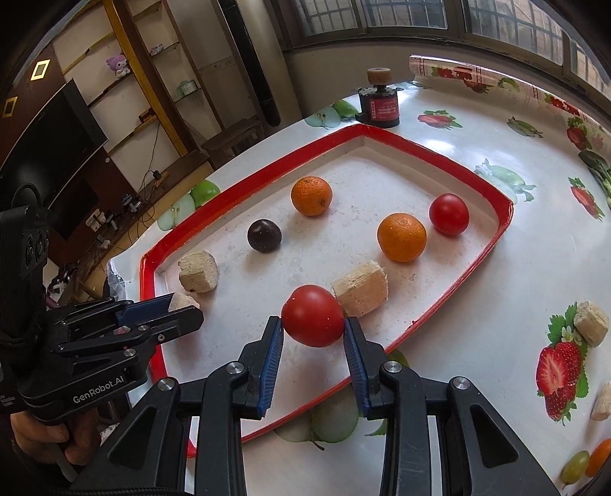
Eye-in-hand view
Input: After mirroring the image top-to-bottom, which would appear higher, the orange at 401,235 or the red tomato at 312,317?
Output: the red tomato
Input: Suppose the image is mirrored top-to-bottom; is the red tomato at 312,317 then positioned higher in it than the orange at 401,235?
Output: yes
